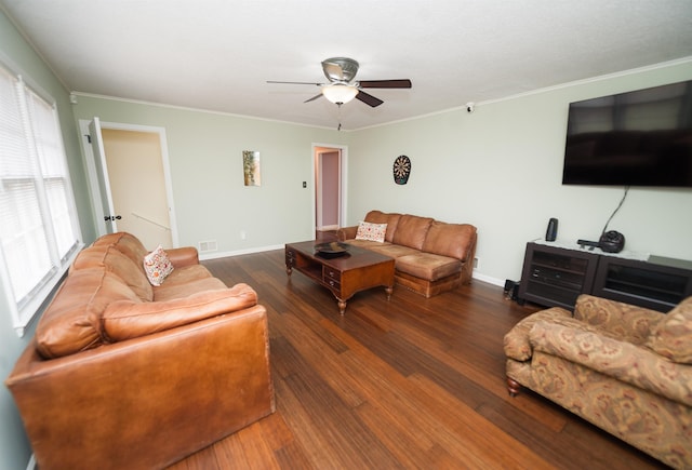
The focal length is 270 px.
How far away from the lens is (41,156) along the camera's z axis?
7.18 feet

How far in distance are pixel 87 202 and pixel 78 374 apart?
3.45m

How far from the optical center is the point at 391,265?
130 inches

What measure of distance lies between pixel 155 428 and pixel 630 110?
4297 millimetres

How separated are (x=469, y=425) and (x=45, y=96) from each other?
4.30 meters

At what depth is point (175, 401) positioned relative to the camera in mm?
1336

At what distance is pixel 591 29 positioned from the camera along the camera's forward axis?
6.25 ft

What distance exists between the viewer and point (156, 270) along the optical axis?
2.68 m

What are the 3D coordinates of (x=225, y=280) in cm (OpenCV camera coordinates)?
(-174, 66, 388)

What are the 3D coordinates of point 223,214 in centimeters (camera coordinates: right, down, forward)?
(-220, -37, 482)

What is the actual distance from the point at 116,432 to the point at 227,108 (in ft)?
13.9

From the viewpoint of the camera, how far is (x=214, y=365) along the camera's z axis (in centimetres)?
142

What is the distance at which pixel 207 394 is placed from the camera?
1.42 meters

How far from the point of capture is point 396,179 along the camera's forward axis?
16.6ft

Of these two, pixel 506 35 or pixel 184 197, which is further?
pixel 184 197

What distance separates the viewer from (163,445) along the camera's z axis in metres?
1.35

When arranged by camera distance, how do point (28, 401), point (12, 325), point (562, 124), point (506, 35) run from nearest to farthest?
point (28, 401), point (12, 325), point (506, 35), point (562, 124)

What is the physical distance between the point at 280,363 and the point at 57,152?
3.06 m

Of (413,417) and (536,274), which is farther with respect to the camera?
(536,274)

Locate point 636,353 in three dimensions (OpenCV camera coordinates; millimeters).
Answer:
(1459, 598, 1354)

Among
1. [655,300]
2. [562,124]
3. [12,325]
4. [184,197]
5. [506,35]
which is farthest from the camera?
[184,197]

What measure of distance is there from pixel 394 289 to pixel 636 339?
2.29 m

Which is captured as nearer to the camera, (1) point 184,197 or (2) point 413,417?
(2) point 413,417
